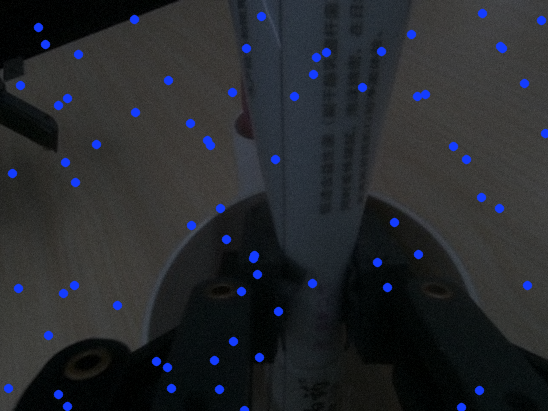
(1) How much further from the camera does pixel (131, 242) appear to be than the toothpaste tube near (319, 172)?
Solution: 0.166 metres
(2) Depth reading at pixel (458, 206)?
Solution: 0.213 metres
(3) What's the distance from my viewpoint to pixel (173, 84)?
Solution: 0.335 metres
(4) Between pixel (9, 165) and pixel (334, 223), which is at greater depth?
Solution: pixel (9, 165)
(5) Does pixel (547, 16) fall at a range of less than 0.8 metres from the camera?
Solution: yes
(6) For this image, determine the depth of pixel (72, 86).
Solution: 0.358 metres
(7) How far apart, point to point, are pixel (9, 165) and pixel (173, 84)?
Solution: 0.149 metres
